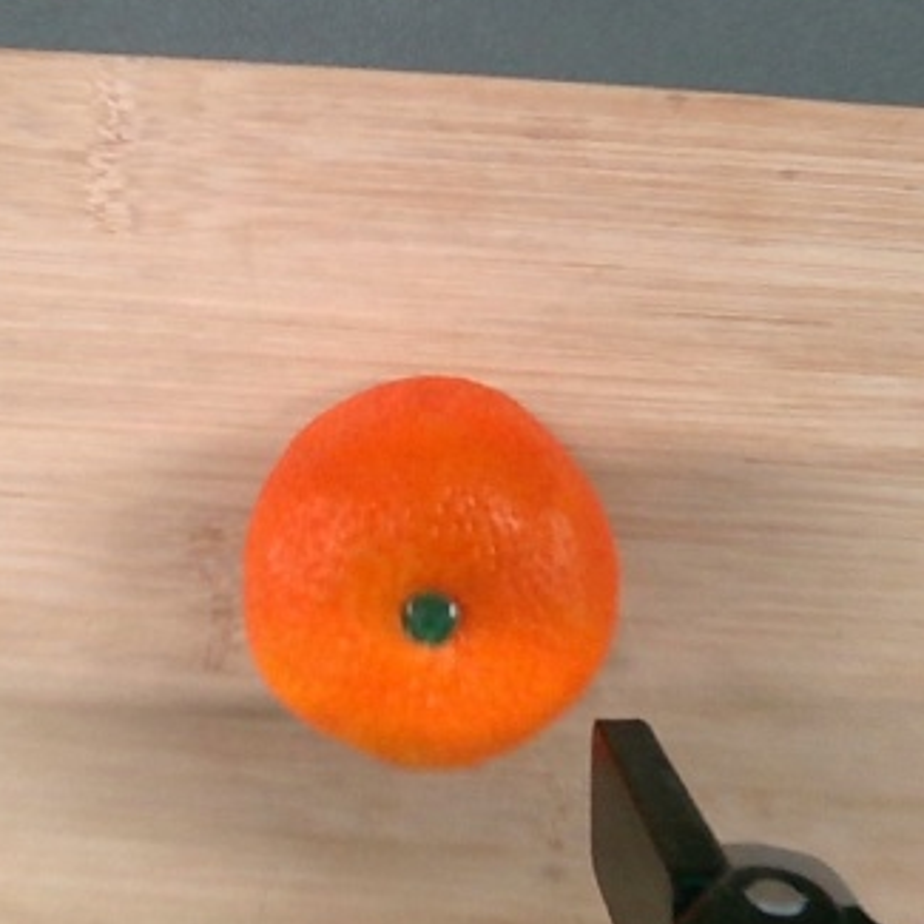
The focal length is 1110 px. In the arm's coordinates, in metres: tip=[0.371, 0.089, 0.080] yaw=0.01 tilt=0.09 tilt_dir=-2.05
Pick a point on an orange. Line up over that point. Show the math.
Orange: pixel (433, 558)
Where the gripper would land: (290, 715)
Error right in the image ≈ 0.024 m
Error up in the image ≈ 0.030 m
Image right, in the arm's axes = (cos(yaw), sin(yaw)) = (cos(0.01), sin(0.01)) = (1.000, 0.010)
Image up, in the arm's axes = (-sin(yaw), cos(yaw)) = (-0.010, 1.000)
Move = error right × image right + error up × image up = 0.024 × (1.000, 0.010) + 0.030 × (-0.010, 1.000) = (0.024, 0.030) m
Target = tip + move = (0.371, 0.089) + (0.024, 0.030) = (0.395, 0.119) m
Distance to move = √(0.024² + 0.030²) = 0.038 m
Lined up already (within 0.02 m)? 0.038 ≥ 0.02, so no
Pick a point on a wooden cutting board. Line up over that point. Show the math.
Wooden cutting board: pixel (888, 373)
Where the gripper would land: (290, 715)
Error right in the image ≈ 0.119 m
Error up in the image ≈ 0.050 m
Image right, in the arm's axes = (cos(yaw), sin(yaw)) = (cos(0.01), sin(0.01)) = (1.000, 0.010)
Image up, in the arm's axes = (-sin(yaw), cos(yaw)) = (-0.010, 1.000)
Move = error right × image right + error up × image up = 0.119 × (1.000, 0.010) + 0.050 × (-0.010, 1.000) = (0.118, 0.051) m
Target = tip + move = (0.371, 0.089) + (0.118, 0.051) = (0.489, 0.140) m
Distance to move = √(0.118² + 0.051²) = 0.129 m
Lined up already (within 0.02 m)? 0.129 ≥ 0.02, so no
